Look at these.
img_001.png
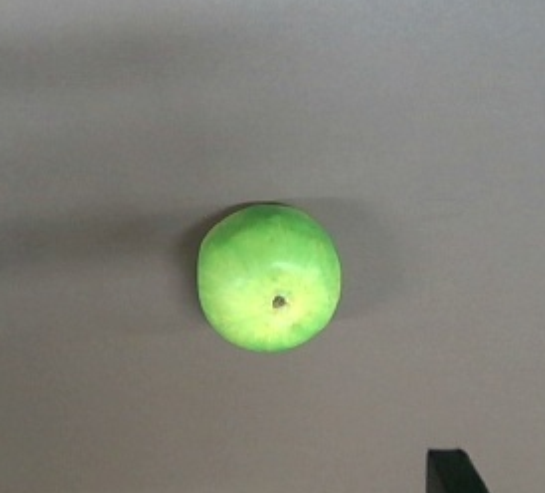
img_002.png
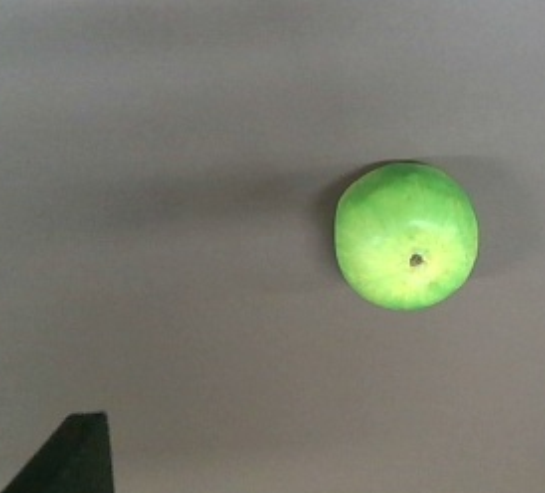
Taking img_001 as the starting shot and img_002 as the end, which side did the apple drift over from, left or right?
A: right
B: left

B

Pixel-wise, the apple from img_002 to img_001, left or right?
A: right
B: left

B

